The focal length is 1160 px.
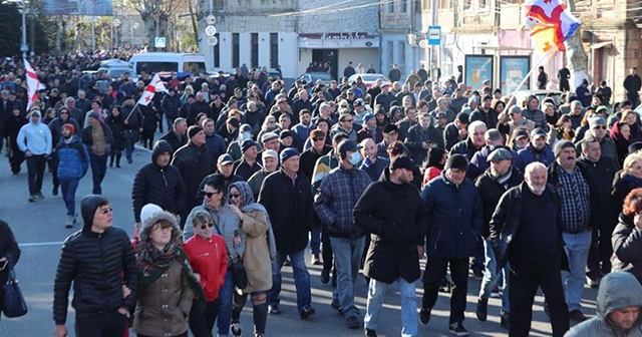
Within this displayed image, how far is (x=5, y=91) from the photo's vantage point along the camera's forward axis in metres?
26.9

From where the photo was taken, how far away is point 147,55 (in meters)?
53.4

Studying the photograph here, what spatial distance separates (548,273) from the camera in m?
9.38

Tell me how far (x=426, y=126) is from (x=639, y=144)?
3703 millimetres

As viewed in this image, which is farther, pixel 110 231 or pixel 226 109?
pixel 226 109

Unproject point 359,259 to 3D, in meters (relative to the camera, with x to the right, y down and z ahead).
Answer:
(0.37, 0.87, 11.12)

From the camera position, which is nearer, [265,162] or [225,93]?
[265,162]

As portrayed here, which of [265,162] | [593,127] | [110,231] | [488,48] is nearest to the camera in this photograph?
[110,231]

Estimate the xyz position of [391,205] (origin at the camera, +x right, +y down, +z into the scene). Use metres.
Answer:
(0.59, 0.31, 9.72)

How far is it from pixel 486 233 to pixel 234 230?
277 cm

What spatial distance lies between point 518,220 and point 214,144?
6.77 m

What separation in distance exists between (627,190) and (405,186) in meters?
2.62

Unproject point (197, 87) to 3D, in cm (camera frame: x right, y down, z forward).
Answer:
(-416, -271, 3881)

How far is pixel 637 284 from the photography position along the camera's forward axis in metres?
5.40

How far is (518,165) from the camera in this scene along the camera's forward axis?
40.9ft

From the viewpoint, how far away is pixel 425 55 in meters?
56.4

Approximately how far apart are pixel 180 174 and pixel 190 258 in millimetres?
4395

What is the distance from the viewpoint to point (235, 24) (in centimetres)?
7550

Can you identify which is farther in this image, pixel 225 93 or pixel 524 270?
pixel 225 93

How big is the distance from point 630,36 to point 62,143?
24.0 meters

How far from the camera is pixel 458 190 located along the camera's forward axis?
10.2 meters

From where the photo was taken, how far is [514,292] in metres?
9.51

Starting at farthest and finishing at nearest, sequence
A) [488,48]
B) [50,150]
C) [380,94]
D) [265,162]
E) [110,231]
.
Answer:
1. [488,48]
2. [380,94]
3. [50,150]
4. [265,162]
5. [110,231]
